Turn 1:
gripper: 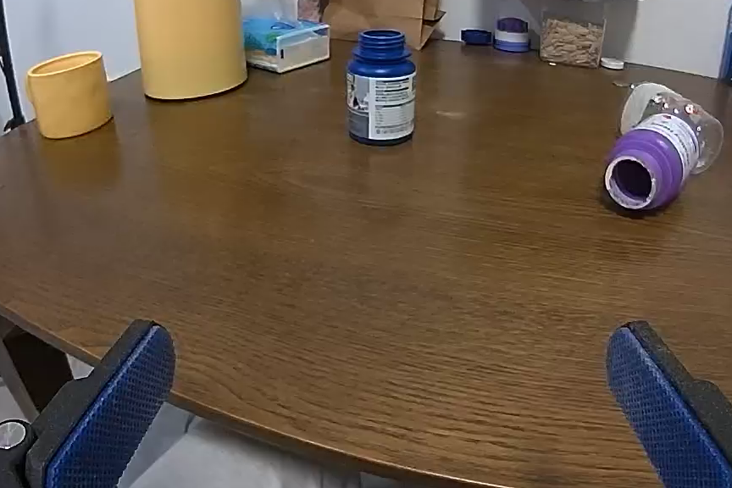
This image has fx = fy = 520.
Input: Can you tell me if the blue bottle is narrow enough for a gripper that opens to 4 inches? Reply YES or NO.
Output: YES
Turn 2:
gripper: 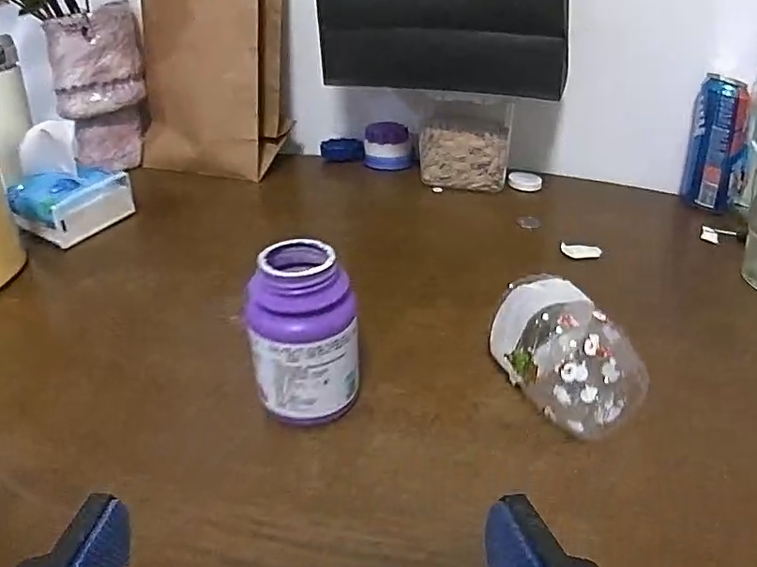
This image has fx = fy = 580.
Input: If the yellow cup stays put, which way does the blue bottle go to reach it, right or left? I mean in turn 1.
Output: Left
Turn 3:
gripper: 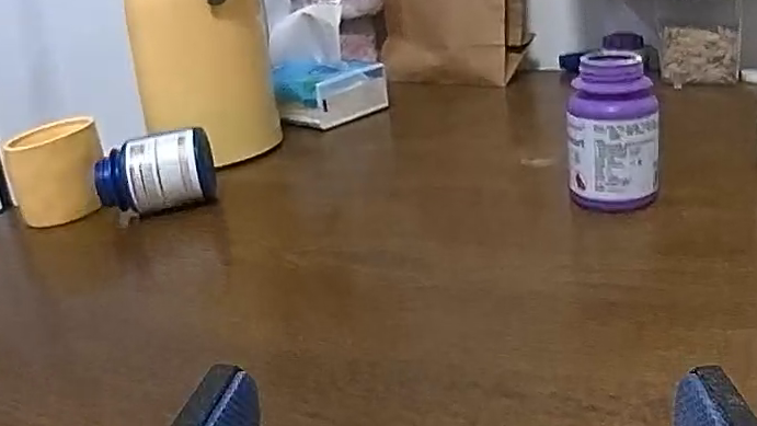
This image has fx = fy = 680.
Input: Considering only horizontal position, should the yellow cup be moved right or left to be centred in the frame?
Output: Right
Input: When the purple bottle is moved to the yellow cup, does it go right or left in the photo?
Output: Left
